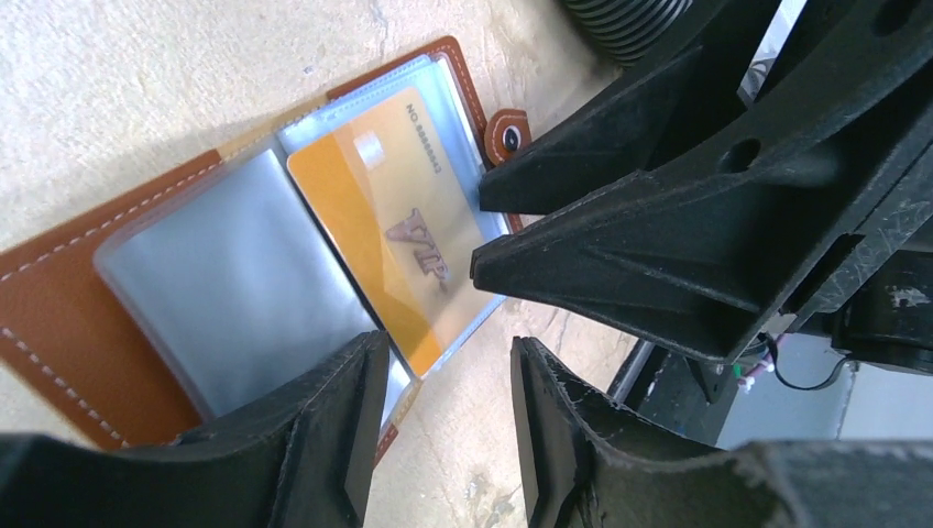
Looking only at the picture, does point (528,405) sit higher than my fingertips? no
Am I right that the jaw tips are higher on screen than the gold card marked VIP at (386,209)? no
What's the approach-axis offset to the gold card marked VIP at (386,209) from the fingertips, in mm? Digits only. 39
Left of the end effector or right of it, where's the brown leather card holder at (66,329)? left
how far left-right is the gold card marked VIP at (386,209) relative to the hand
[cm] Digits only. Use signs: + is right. -2.1
